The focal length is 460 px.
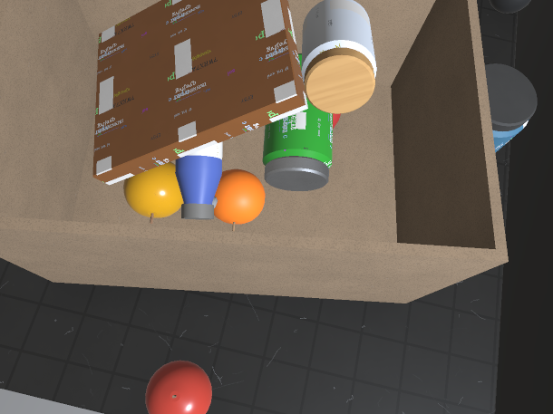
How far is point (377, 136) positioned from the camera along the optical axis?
1.983ft

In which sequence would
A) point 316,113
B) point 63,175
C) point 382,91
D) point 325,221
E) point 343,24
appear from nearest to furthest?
point 343,24
point 316,113
point 63,175
point 325,221
point 382,91

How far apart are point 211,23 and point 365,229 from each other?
0.296 meters

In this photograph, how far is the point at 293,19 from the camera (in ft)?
1.711

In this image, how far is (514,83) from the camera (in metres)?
0.485

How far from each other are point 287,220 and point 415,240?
14.9 cm

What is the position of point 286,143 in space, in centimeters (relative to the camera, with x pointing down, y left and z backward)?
(-6.1, -1.0, -44.4)

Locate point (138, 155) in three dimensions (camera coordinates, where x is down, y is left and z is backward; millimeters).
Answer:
(-43, 114, -382)

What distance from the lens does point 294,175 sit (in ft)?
1.482

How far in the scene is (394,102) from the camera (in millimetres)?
608

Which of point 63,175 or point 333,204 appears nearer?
point 63,175

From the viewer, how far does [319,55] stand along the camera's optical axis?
0.384 meters

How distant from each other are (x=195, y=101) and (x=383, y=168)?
298mm

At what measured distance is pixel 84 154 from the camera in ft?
1.848

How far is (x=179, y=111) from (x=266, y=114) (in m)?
0.078

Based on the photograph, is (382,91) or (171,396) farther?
(382,91)

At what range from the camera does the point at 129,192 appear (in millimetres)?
432
